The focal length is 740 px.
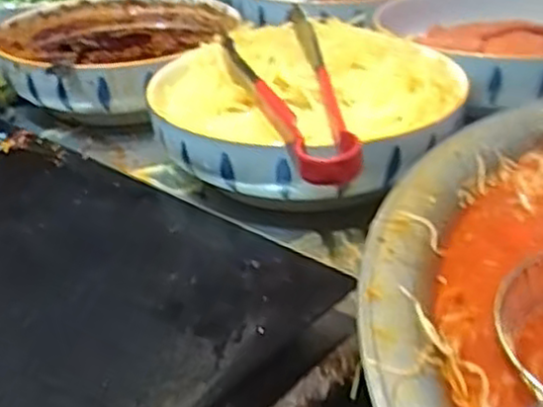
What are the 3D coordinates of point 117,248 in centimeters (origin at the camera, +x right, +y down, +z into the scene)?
(-9.1, 2.6, 43.4)

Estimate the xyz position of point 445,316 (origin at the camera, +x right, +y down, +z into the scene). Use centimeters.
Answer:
(8.1, 5.3, 34.5)

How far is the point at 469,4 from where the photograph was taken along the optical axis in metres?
0.781

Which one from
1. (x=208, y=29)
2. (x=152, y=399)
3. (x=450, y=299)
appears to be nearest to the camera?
(x=152, y=399)

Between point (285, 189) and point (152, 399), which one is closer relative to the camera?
point (152, 399)

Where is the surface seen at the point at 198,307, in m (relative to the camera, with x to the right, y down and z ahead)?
(-0.038, 0.054, 0.383)

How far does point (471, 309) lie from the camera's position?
1.139ft

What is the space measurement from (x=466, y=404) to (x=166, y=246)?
205 mm

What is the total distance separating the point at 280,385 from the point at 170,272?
9.2cm

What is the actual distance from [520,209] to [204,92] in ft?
0.840

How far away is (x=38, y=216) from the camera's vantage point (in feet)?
1.549

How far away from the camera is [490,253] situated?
1.284ft

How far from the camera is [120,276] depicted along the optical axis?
0.409 m

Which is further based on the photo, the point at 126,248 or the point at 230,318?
the point at 126,248

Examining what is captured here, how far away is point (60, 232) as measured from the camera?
45.4 centimetres

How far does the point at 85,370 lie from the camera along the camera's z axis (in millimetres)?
342

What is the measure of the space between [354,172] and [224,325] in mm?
107

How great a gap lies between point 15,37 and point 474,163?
1.536ft

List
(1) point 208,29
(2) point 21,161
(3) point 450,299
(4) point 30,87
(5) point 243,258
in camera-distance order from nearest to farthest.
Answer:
(3) point 450,299 < (5) point 243,258 < (2) point 21,161 < (4) point 30,87 < (1) point 208,29

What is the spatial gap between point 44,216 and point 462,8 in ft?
1.686

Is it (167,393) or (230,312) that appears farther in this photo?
(230,312)

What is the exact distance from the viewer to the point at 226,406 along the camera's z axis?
340 mm

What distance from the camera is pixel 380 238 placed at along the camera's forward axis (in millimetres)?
375
